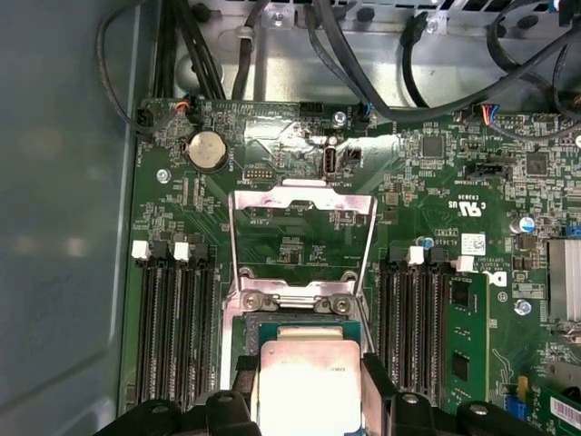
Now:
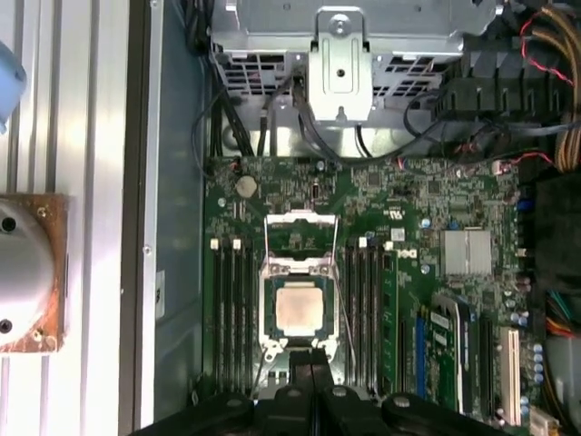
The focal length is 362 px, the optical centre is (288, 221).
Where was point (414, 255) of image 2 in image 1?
[502, 282]
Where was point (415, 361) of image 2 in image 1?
out of view
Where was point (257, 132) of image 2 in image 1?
[234, 65]
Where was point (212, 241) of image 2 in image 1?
[136, 244]
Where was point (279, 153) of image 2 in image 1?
[268, 99]
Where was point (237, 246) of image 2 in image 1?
[182, 255]
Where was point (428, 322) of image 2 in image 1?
[541, 413]
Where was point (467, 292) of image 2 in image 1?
out of view
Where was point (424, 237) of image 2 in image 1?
[520, 250]
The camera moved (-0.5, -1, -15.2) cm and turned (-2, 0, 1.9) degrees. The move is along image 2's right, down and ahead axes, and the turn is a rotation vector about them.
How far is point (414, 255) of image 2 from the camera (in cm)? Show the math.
Match in image 1: (502, 282)
Lens distortion: small
Corrected for the turn = (502, 282) rotated by (2, 0, -1.9) degrees = (503, 262)
Disparity in x = 503 − 414 = 89 px
Pixels from centre = 503 − 288 = 215 px
Depth = (focal length × move right − pixels from centre × move ahead) / disparity = (362 × (-0.5) − 215 × (-15.2)) / 89 = (-181 − (-3268)) / 89 = 3087 / 89 = 34.7 cm
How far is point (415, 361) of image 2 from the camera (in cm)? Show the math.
Match in image 1: out of view, so can't triangulate
Estimated depth ≈ 33.8 cm
